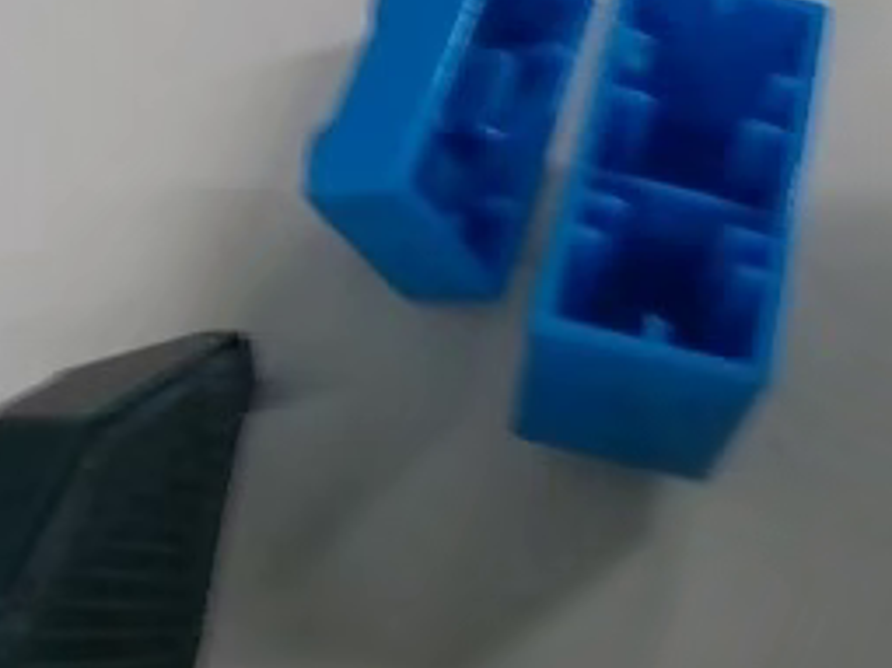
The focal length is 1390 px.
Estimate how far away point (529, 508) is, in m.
0.105
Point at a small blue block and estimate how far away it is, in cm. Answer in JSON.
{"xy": [428, 145], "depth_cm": 10.1}
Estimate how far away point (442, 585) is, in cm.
10.2
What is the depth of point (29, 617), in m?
0.064
